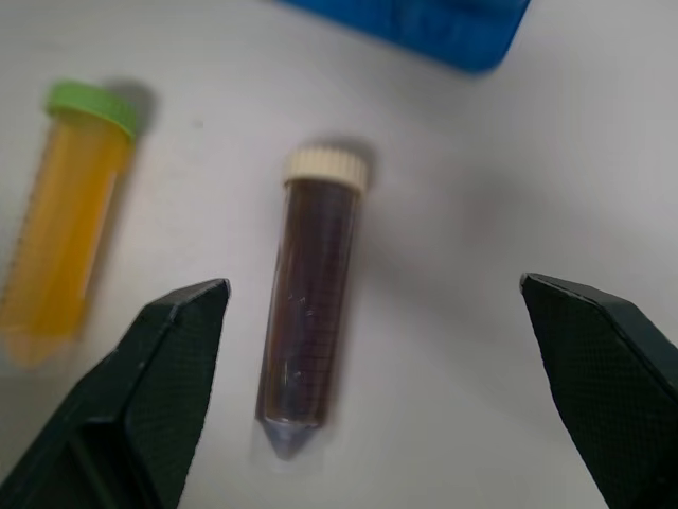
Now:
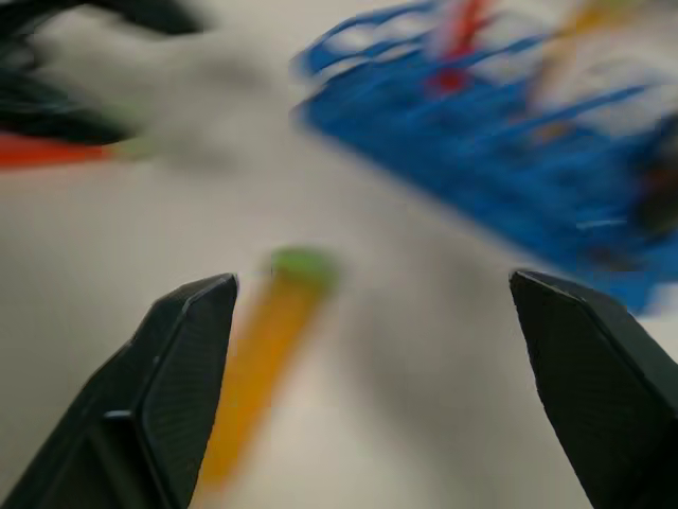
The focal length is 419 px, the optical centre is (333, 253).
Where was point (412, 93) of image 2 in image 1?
out of view
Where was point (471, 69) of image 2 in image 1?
out of view
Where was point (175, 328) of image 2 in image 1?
on the gripper
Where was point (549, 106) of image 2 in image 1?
out of view
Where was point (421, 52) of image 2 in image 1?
out of view
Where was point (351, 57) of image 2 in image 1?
out of view
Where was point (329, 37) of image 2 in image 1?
out of view
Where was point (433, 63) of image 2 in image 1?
out of view
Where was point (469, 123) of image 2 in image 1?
out of view
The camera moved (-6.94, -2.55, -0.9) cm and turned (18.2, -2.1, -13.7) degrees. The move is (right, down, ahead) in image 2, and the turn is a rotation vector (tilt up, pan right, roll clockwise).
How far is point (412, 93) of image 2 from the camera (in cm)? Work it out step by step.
Match in image 1: out of view, so can't triangulate
Depth by eye ≈ 24.2 cm
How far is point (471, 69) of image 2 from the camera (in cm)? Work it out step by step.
Match in image 1: out of view, so can't triangulate
Depth by eye ≈ 25.3 cm
